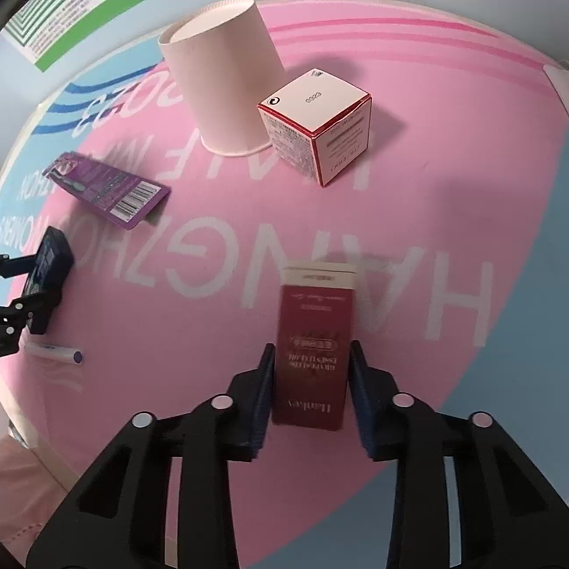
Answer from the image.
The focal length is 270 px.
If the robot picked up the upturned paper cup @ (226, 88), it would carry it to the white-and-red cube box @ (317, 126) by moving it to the right in the frame.
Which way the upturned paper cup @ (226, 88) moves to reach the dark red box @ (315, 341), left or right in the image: right.
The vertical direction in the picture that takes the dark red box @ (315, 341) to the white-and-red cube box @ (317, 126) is up.
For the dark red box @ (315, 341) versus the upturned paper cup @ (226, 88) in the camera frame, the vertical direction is down.
